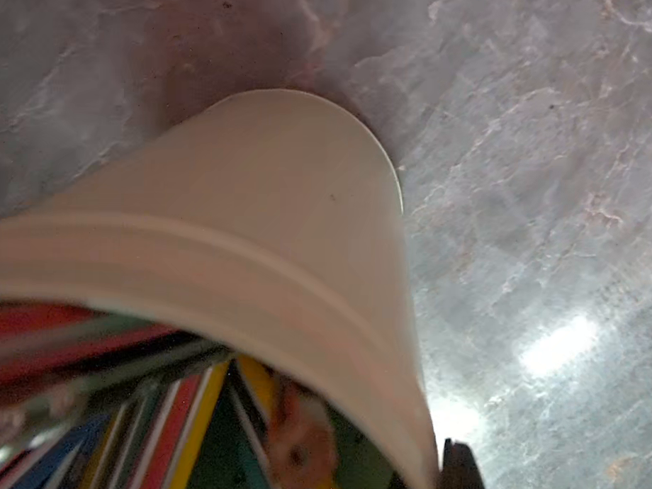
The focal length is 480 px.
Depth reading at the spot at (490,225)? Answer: 227 millimeters, roughly.
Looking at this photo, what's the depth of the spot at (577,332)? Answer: Its depth is about 236 millimeters.
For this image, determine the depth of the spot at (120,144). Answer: Depth: 241 millimeters.
